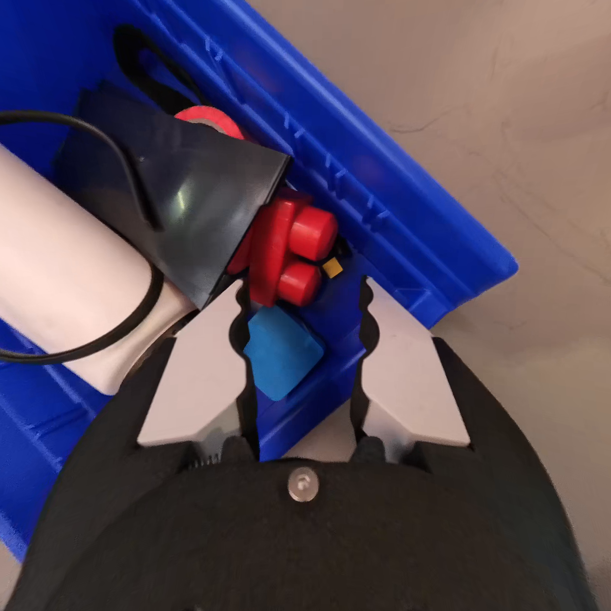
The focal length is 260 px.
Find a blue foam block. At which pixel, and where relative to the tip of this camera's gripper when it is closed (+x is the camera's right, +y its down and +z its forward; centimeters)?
[282, 354], offset (-1.5, 4.7, 1.4)

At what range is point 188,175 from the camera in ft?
0.43

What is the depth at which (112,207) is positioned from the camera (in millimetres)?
156

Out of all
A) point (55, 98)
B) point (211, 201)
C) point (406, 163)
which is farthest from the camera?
point (55, 98)

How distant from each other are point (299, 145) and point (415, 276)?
3.08 inches

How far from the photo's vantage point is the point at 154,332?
5.12 inches

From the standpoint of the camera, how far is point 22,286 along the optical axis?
12.0 centimetres

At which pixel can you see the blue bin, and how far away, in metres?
[330, 158], 0.098 metres

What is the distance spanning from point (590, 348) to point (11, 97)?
397 mm

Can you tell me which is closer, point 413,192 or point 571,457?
point 413,192

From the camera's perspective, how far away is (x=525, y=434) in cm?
16.7

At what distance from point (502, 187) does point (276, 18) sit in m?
0.19

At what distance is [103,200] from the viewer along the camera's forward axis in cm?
16.1

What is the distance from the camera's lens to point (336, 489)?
48 millimetres

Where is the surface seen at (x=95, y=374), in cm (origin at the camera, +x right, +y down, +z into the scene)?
(-10.4, 3.4, 12.7)

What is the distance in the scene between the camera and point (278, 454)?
0.14 m

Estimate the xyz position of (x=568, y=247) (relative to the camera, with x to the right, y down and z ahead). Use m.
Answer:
(0.159, -0.035, 0.155)

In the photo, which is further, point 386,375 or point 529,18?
point 529,18

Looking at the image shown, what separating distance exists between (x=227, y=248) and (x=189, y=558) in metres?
0.11
